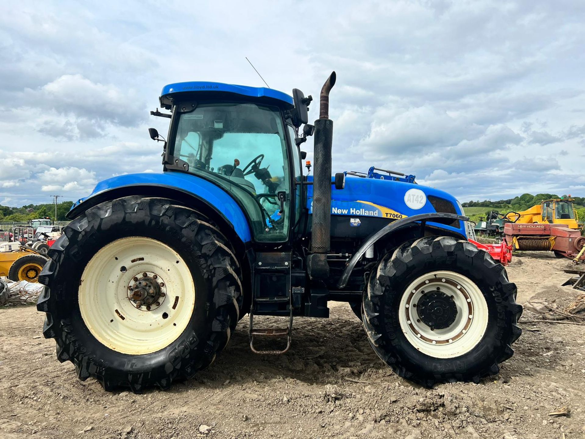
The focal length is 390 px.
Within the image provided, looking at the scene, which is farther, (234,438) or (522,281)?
(522,281)

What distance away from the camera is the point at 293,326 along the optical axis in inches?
191

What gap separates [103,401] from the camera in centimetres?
283

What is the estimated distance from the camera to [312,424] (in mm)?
2514

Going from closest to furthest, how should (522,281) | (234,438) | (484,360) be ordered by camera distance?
(234,438) < (484,360) < (522,281)

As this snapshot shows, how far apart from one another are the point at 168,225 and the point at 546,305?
5.50 m

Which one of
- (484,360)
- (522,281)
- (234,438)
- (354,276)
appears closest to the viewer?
(234,438)

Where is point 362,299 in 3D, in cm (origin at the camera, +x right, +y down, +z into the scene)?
(62, 71, 345)

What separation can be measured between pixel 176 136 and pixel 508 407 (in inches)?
135

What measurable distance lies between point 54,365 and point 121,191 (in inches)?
66.7

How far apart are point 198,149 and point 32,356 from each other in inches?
100

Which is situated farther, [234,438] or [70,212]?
[70,212]

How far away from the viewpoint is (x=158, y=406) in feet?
8.98

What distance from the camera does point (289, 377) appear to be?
10.7 feet

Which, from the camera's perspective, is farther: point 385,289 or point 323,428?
point 385,289

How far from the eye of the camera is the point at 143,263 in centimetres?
320

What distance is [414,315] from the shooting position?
130 inches

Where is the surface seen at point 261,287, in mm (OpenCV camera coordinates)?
(-275, 608, 3443)

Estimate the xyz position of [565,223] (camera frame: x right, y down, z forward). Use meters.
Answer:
(11.65, 0.18, 16.55)

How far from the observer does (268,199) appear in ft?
11.8

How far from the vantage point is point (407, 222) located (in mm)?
3402

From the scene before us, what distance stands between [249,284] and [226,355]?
76 cm

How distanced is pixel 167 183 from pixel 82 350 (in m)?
1.44
